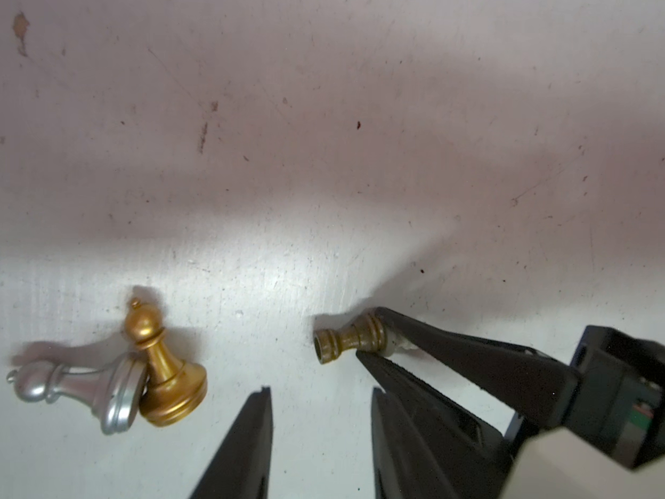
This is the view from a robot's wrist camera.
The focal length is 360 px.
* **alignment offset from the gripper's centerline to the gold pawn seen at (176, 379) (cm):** left 5.3, then down 2.4
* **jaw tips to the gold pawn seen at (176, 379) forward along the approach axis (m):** 0.030
